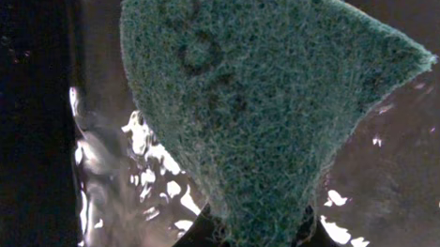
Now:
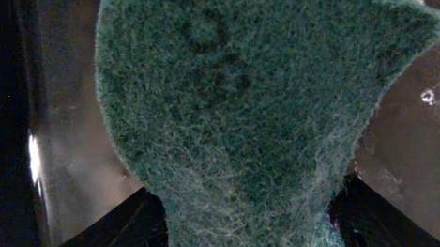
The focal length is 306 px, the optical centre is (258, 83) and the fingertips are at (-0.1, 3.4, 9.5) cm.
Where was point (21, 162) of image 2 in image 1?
[69, 173]
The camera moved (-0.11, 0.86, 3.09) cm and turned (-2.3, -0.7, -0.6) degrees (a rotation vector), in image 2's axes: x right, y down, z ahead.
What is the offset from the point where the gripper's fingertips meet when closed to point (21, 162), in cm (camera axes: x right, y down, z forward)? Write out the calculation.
Same point in image 1: (69, 173)
Lens distortion: small
With the camera's turn undone = (69, 173) rotated by (2.3, 0.7, 0.6) degrees = (75, 157)
Parallax in x = 75 - 21 = 54 px
Pixels from centre = 75 - 258 = -183 px
Depth = (focal length * move right - pixels from centre * move ahead) / parallax = (306 * (-0.11) - (-183) * 3.09) / 54 = (-33.66 - (-565.47)) / 54 = 531.81 / 54 = 9.8 cm
Right of the camera = (x - centre x) * depth / focal length = (21 - 258) * 9.8 / 306 = -7.6 cm
Down from the camera = (y - centre y) * depth / focal length = (162 - 83) * 9.8 / 306 = 2.5 cm
Offset = (right, down, depth) - fingertips = (-7.6, 2.5, 9.8) - (-0.1, 3.4, 9.5) = (-7.5, -0.9, 0.3) cm
Would closing now pinch that exact spot? no
